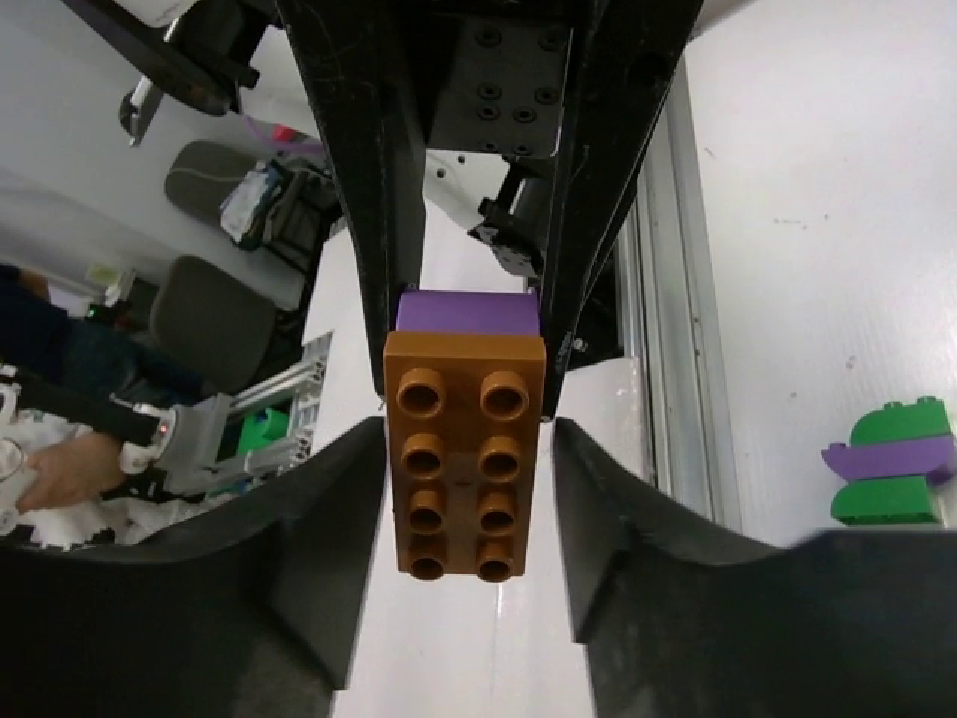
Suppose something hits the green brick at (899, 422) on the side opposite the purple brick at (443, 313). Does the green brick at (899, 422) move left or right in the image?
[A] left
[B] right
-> [A] left
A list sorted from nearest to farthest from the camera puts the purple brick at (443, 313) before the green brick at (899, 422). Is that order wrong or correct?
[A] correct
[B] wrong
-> [A] correct
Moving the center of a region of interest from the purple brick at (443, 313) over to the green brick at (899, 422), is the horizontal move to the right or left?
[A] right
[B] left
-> [A] right
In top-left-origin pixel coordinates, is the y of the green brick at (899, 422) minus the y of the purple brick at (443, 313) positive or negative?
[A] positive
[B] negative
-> [A] positive
